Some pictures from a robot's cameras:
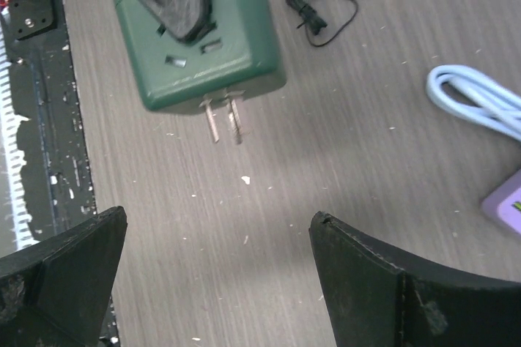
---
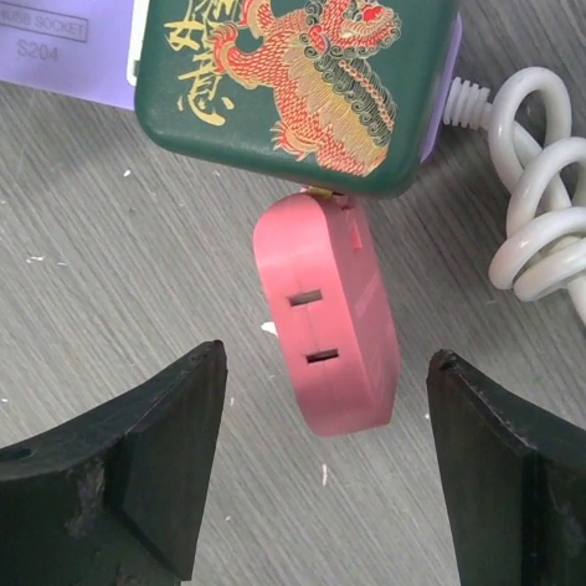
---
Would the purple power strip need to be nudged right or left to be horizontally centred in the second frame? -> Right.
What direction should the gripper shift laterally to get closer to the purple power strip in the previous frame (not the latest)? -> Right.
